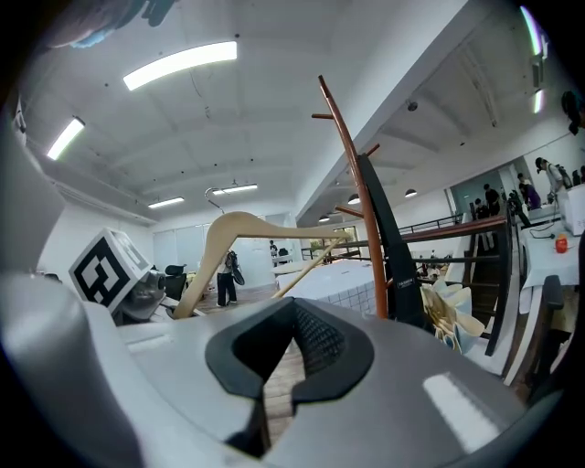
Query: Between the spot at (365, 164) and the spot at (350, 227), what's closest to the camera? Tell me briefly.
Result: The spot at (365, 164), it seems.
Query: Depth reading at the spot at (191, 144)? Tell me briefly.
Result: Around 2.33 m.
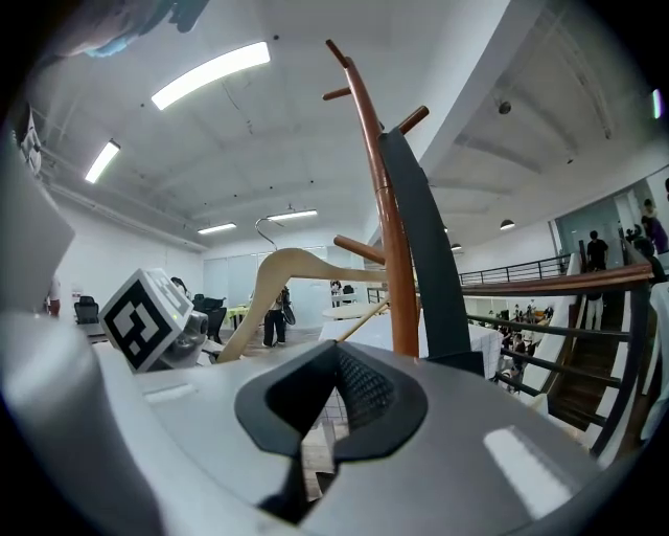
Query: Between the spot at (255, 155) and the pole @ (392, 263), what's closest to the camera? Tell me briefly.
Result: The pole @ (392, 263), it seems.
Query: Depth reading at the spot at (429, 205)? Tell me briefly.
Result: Around 0.14 m.
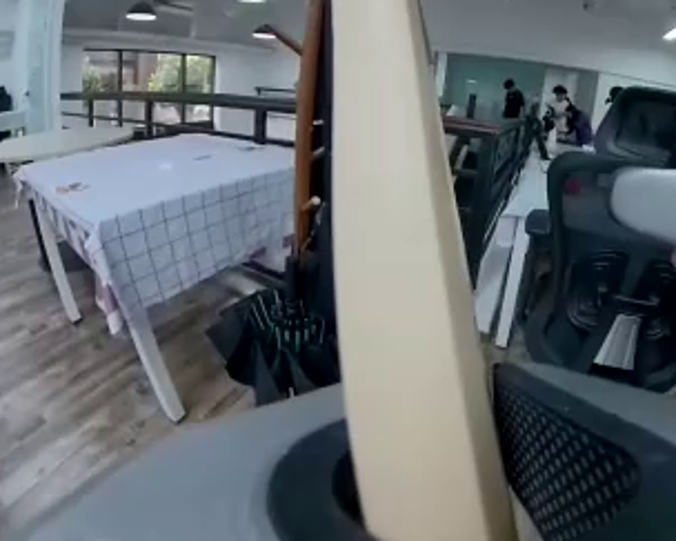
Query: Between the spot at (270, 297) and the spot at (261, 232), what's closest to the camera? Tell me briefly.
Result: The spot at (270, 297), it seems.
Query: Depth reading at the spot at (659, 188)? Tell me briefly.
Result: Around 0.08 m.
